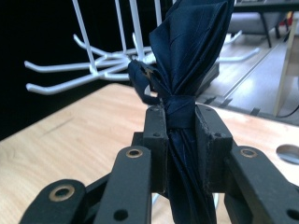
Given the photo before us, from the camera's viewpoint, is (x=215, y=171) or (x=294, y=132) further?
(x=294, y=132)

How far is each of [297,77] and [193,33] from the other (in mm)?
1475

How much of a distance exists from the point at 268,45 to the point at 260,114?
1.835 meters

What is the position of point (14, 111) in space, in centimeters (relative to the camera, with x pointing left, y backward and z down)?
(52.9, -82.9, -0.2)

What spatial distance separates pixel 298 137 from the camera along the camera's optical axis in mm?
350

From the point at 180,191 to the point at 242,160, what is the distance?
36 mm

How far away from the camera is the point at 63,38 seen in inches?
35.72

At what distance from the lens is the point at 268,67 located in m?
2.143

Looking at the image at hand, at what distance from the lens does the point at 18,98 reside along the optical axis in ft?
2.720

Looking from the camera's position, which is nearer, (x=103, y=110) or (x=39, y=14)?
(x=103, y=110)

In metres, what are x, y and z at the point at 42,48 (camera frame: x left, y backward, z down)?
(0.435, -0.854, -0.262)

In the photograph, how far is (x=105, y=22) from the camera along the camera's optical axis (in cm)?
120.8

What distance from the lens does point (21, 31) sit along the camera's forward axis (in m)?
0.784

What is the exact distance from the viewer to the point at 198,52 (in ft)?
0.316

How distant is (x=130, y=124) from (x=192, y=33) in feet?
1.255

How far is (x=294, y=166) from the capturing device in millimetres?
300

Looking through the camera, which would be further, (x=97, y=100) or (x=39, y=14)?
(x=39, y=14)

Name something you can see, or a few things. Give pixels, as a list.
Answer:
- bow tie (185,61)
